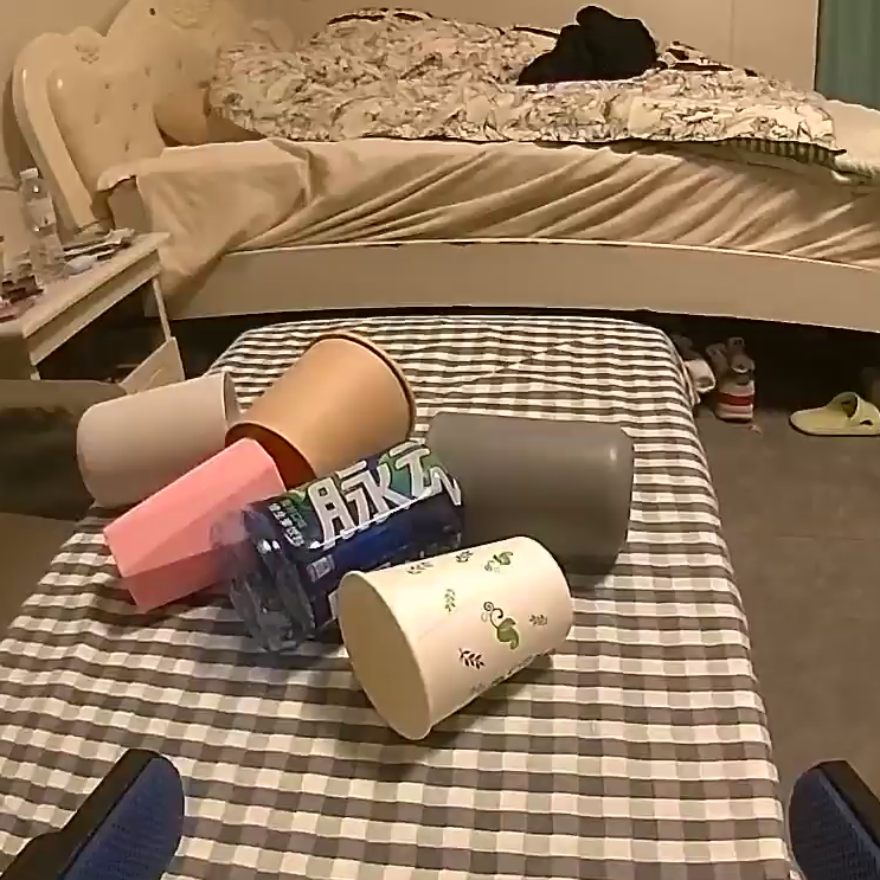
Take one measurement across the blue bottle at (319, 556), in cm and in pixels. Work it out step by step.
True size ≈ 11.8 cm
Opposite edges: (229, 595), (460, 497)
Size in the image = √((460 - 229)² + (595 - 497)²) = 251 px
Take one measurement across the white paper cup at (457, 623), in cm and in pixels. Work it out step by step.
True size ≈ 5.7 cm
Opposite edges: (416, 562), (497, 681)
Size in the image = √((497 - 416)² + (681 - 562)²) = 144 px
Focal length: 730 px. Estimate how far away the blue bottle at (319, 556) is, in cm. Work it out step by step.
Distance = focal length · true size / size in the image = 730 · 11.8 / 251 = 34.3 cm
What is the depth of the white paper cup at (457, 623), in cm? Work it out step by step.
Distance = focal length · true size / size in the image = 730 · 5.7 / 144 = 28.9 cm
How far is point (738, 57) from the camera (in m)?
2.17
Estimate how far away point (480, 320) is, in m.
0.64
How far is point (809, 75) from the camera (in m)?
2.16
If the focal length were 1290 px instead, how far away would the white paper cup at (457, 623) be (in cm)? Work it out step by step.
Distance = focal length · true size / size in the image = 1290 · 5.7 / 144 = 51.1 cm
